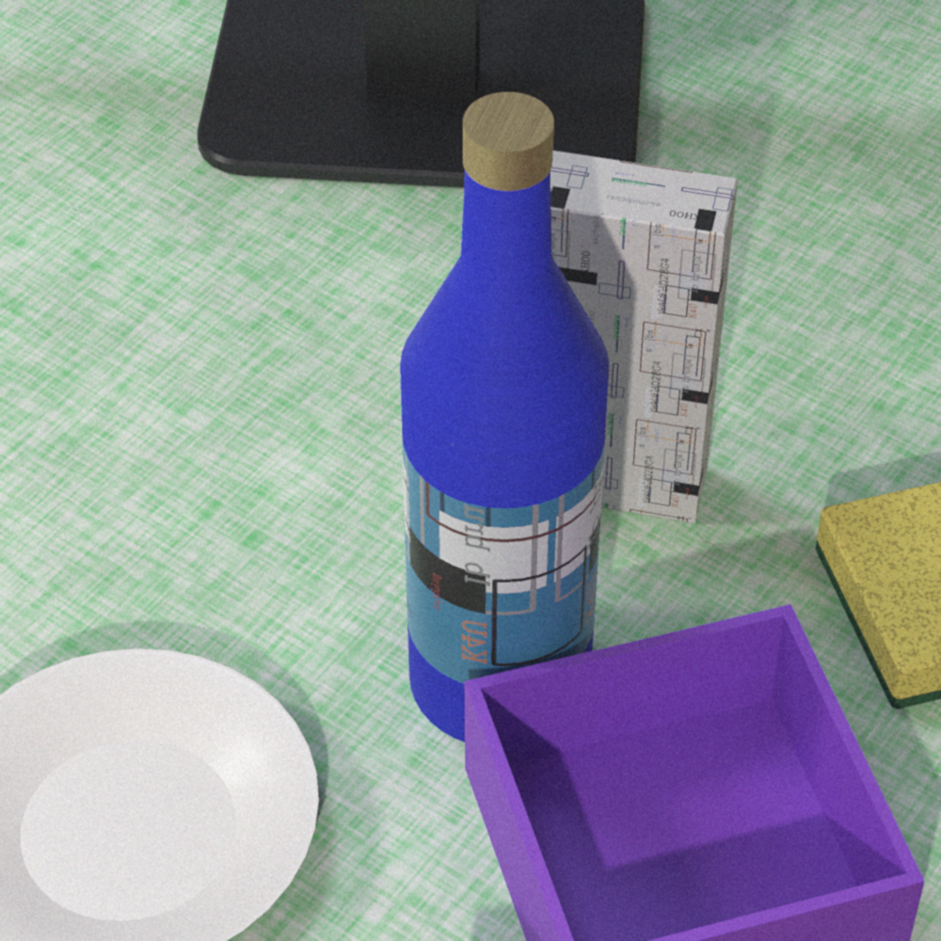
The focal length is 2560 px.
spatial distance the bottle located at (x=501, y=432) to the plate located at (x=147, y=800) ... 23.4 cm
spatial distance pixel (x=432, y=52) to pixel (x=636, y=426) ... 28.1 cm
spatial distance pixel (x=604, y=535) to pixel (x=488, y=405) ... 23.2 cm
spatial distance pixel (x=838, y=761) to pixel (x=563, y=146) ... 40.8 cm
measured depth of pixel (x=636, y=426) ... 108.4 cm
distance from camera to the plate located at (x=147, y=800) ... 102.1 cm
